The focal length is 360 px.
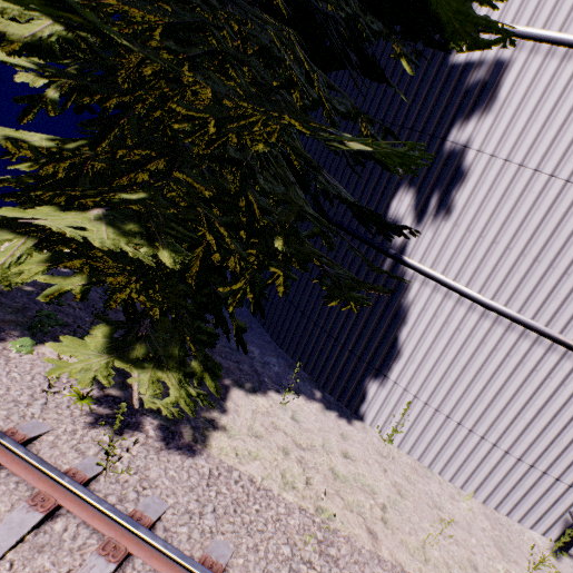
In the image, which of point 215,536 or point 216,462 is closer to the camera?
point 215,536

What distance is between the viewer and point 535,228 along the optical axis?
4.34 metres

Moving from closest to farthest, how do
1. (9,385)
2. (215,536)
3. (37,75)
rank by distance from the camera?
1. (215,536)
2. (9,385)
3. (37,75)

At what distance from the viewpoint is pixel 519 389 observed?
469cm

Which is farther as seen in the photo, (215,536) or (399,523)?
(399,523)

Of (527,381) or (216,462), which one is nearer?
(216,462)

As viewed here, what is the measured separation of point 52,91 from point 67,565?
5384mm

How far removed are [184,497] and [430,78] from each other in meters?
6.19

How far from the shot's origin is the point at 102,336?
4375 mm

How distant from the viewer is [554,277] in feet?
14.1

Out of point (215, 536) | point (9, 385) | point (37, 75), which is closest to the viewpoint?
point (215, 536)

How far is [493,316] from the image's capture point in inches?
186

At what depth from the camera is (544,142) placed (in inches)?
166

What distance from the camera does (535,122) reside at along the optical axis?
4265 mm

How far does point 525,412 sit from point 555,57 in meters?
4.51

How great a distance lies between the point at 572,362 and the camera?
4.34 m

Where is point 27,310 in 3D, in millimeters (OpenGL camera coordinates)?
(-3988, -399, -5817)

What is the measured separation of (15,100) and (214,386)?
172 inches

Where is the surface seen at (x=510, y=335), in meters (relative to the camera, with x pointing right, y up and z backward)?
(3.08, -0.68, -4.65)

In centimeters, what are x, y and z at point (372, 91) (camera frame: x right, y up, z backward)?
(140, 312, -579)

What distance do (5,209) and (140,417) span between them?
2.75m

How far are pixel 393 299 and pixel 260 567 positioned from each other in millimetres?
3861

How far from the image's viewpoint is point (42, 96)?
4.94m
